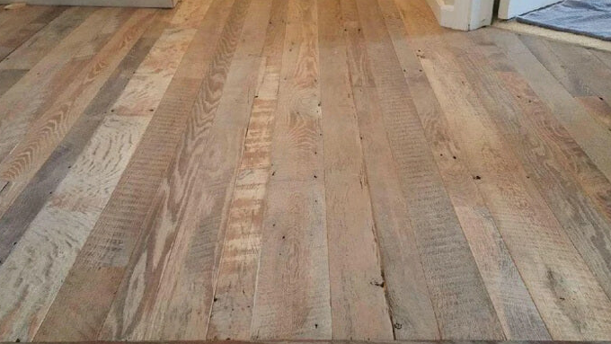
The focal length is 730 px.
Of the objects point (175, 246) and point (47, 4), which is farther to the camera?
point (47, 4)

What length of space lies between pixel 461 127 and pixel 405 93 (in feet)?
0.86

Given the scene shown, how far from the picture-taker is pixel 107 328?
1130 millimetres

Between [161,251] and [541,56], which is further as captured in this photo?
[541,56]

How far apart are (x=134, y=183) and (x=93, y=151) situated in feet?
0.68

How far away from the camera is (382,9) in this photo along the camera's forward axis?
2946mm

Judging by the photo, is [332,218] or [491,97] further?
[491,97]

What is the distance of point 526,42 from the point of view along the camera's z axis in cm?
252

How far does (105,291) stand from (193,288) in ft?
0.48

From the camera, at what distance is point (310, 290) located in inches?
48.3

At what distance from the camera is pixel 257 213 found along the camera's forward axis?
4.80ft

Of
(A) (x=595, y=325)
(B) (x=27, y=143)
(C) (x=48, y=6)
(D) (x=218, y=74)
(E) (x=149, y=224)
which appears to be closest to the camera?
(A) (x=595, y=325)

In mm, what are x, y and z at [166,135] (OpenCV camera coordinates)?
(-345, -92, 1807)

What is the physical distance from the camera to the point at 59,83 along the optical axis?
7.04ft

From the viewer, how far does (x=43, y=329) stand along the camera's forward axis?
1.13 meters

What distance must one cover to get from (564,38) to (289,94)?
1095mm

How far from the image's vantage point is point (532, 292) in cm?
123

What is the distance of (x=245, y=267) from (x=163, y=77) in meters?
1.06

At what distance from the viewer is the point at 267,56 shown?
7.84 ft

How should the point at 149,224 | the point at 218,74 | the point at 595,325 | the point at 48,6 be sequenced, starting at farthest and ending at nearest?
1. the point at 48,6
2. the point at 218,74
3. the point at 149,224
4. the point at 595,325

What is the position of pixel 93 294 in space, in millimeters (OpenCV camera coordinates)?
(-351, 203, 1209)

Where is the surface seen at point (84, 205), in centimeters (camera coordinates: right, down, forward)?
(-45, 7, 148)

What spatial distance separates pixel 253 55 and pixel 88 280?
51.2 inches
